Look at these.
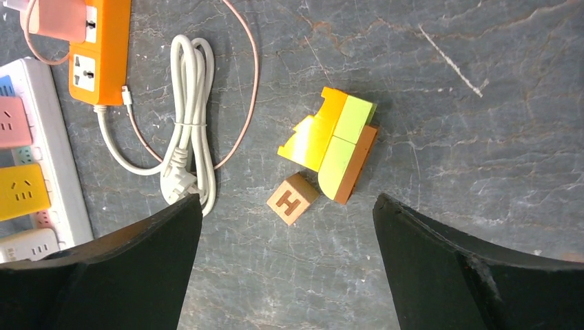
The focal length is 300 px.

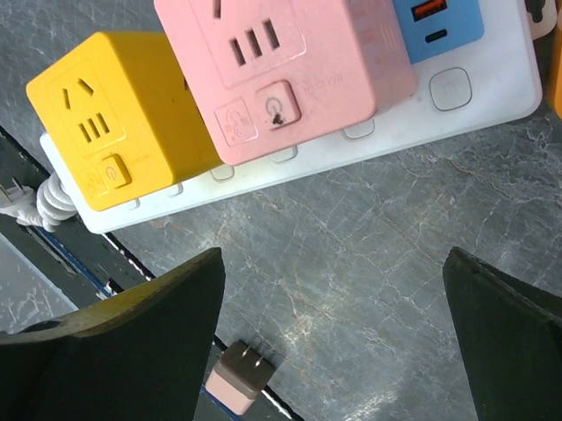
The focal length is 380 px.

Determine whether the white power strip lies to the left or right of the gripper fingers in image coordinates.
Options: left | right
right
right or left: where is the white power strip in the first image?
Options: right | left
left
